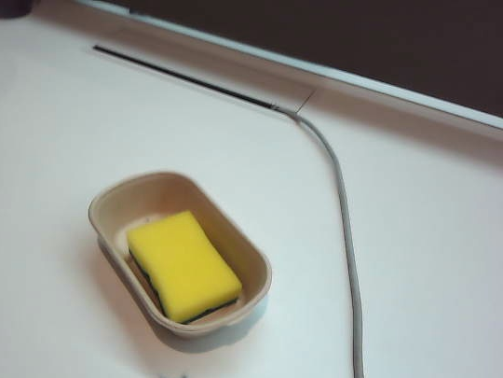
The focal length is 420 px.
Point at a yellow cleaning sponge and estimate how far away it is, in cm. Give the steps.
Pixel: (191, 277)
Endpoints: (151, 282), (213, 247)
Size in the image = √((213 - 151)² + (282 - 247)²) = 71 px
Physical size ≈ 6.6 cm
Depth = focal length · physical size / size in the image = 420 · 6.6 / 71 = 39.0 cm
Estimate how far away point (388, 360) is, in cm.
35.5
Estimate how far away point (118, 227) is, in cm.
43.0
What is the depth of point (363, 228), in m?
0.457
